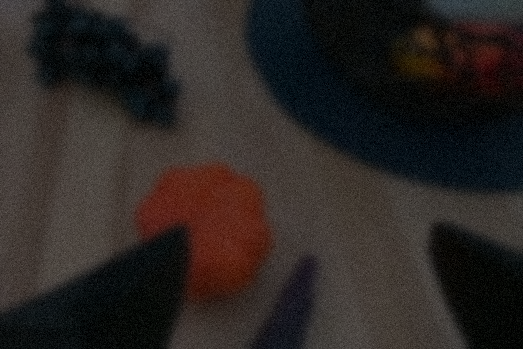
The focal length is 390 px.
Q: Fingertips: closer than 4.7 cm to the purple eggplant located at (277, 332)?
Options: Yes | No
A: No
